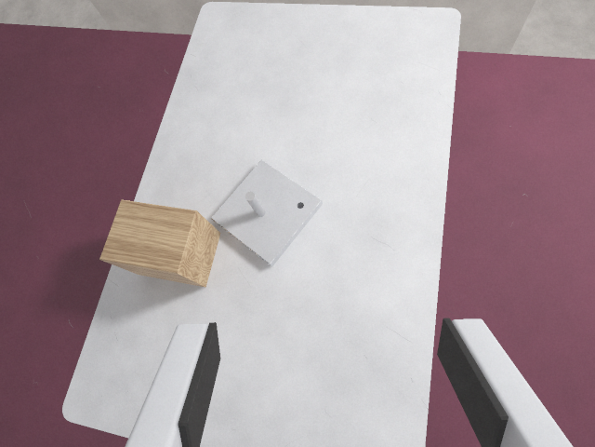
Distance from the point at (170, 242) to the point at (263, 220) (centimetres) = 7.3
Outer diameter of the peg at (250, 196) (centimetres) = 0.7
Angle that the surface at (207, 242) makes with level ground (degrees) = 90
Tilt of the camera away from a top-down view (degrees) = 21
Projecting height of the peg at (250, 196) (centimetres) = 3.3
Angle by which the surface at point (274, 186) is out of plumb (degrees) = 90
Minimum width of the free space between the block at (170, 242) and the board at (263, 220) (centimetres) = 0.4
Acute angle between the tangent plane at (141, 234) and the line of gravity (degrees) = 90
